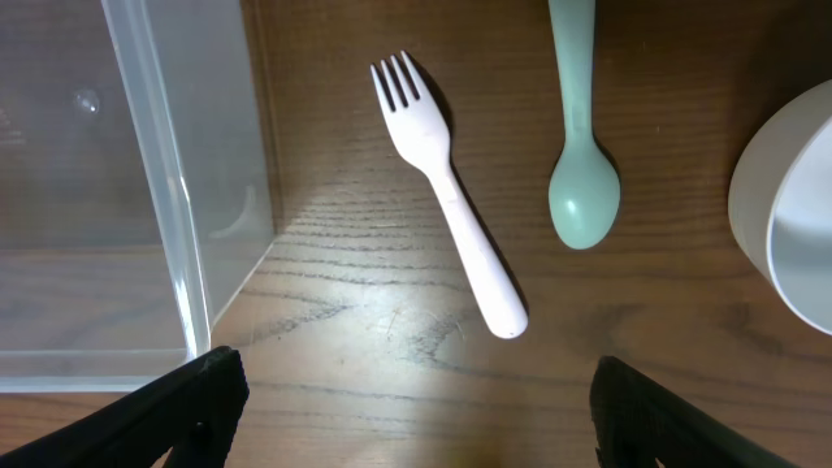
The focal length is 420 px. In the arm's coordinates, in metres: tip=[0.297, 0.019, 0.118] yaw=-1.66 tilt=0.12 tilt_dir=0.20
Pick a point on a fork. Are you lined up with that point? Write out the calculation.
Fork: pixel (420, 135)
Spot straight below the gripper: (422, 221)
Error right in the picture ≈ -0.001 m
Error up in the picture ≈ 0.044 m
Picture right, in the arm's axes = (cos(yaw), sin(yaw)) = (cos(-1.66), sin(-1.66)) = (-0.089, -0.996)
Picture up, in the arm's axes = (-sin(yaw), cos(yaw)) = (0.996, -0.089)
Move = error right · picture right + error up · picture up = -0.001 · (-0.089, -0.996) + 0.044 · (0.996, -0.089) = (0.044, -0.003) m
Target = tip + move = (0.297, 0.019) + (0.044, -0.003) = (0.341, 0.016) m
Distance to move = √(0.044² + (-0.003)²) = 0.044 m
Lined up (within 0.02 m)? 0.044 ≥ 0.02, so no
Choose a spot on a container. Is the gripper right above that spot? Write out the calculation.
Container: pixel (137, 233)
Spot straight below the gripper: (422, 221)
Error right in the picture ≈ -0.156 m
Error up in the picture ≈ -0.011 m
Picture right, in the arm's axes = (cos(yaw), sin(yaw)) = (cos(-1.66), sin(-1.66)) = (-0.089, -0.996)
Picture up, in the arm's axes = (-sin(yaw), cos(yaw)) = (0.996, -0.089)
Move = error right · picture right + error up · picture up = -0.156 · (-0.089, -0.996) + (-0.011) · (0.996, -0.089) = (0.003, 0.156) m
Target = tip + move = (0.297, 0.019) + (0.003, 0.156) = (0.300, 0.175) m
Distance to move = √(0.003² + 0.156²) = 0.156 m
Lined up (within 0.02 m)? 0.156 ≥ 0.02, so no
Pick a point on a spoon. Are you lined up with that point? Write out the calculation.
Spoon: pixel (585, 187)
Spot straight below the gripper: (422, 221)
Error right in the picture ≈ 0.077 m
Error up in the picture ≈ 0.022 m
Picture right, in the arm's axes = (cos(yaw), sin(yaw)) = (cos(-1.66), sin(-1.66)) = (-0.089, -0.996)
Picture up, in the arm's axes = (-sin(yaw), cos(yaw)) = (0.996, -0.089)
Move = error right · picture right + error up · picture up = 0.077 · (-0.089, -0.996) + 0.022 · (0.996, -0.089) = (0.015, -0.079) m
Target = tip + move = (0.297, 0.019) + (0.015, -0.079) = (0.312, -0.060) m
Distance to move = √(0.015² + (-0.079)²) = 0.080 m
Lined up (within 0.02 m)? 0.080 ≥ 0.02, so no
